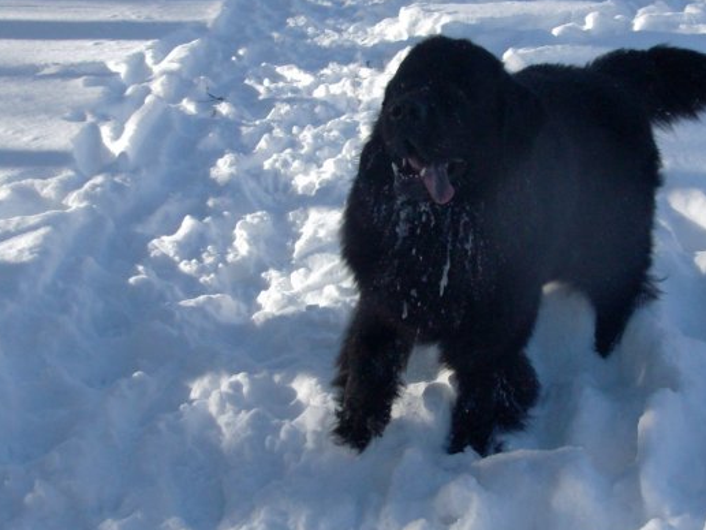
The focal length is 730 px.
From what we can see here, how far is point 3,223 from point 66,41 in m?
2.78

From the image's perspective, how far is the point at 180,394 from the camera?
2.62 metres

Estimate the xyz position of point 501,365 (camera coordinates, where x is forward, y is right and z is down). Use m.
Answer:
(2.44, 0.51, 0.34)

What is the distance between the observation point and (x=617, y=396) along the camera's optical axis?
251 cm

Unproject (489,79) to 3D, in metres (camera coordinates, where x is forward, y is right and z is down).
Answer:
(2.10, 0.40, -0.55)

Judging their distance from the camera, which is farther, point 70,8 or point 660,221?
point 70,8

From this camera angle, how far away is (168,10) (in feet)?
21.0

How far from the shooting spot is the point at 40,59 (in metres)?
5.20

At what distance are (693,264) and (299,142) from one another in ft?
7.62

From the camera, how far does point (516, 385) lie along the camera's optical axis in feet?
8.14

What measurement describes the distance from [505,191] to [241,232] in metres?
1.66

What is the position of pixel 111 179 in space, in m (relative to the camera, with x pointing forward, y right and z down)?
(3.78, -1.20, -0.43)

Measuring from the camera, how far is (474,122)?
2078mm

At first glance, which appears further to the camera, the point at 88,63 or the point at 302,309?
the point at 88,63

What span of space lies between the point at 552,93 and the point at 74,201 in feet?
7.39

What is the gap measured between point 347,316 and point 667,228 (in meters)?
1.68

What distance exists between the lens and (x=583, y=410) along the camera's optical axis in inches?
95.3

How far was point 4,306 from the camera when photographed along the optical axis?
280 centimetres

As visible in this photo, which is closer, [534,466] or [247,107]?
[534,466]

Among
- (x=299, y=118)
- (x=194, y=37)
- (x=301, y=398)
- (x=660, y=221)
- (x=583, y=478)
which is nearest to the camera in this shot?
(x=583, y=478)

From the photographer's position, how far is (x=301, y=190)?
388 cm

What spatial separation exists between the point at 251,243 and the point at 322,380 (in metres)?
0.98

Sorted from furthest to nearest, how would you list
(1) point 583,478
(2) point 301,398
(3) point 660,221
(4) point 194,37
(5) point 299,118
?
(4) point 194,37
(5) point 299,118
(3) point 660,221
(2) point 301,398
(1) point 583,478
